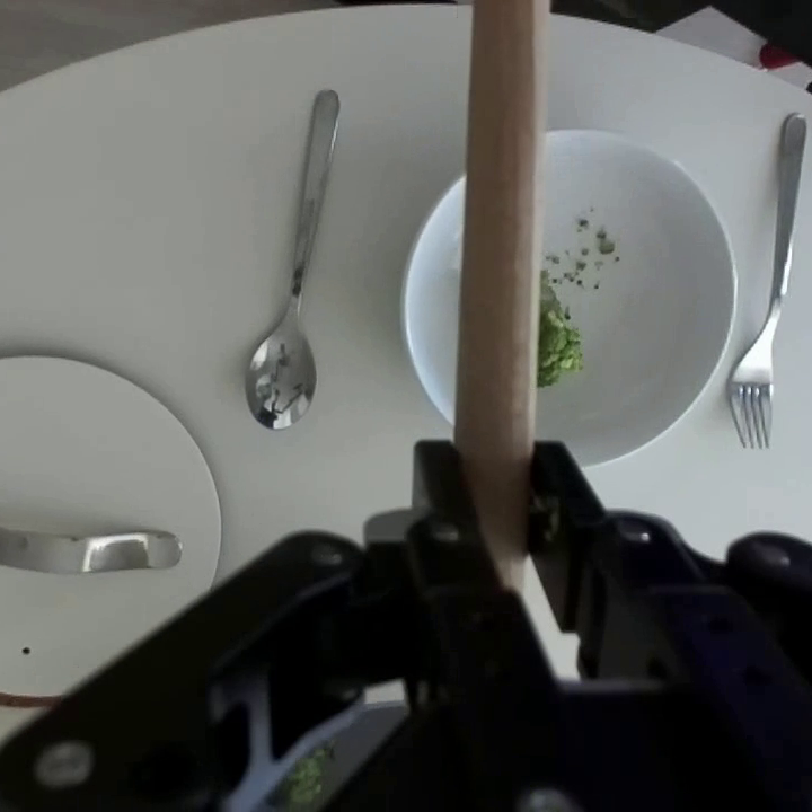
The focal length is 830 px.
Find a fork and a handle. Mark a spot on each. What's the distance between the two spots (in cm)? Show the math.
Fork: pixel (750, 385), depth ≈ 50.4 cm
Handle: pixel (328, 105), depth ≈ 44.8 cm
Gap across the image ≈ 29.7 cm
Depth gap = 50.4 - 44.8 = 5.6 cm
Straight-line distance = sqrt(gap across the image^2 + depth gap^2) = sqrt(29.7^2 + 5.6^2) = 30.2 cm
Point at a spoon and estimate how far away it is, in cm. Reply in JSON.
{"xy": [283, 368], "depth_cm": 46.6}
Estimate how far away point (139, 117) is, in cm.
44.3
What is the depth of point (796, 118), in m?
0.475
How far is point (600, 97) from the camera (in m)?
0.463
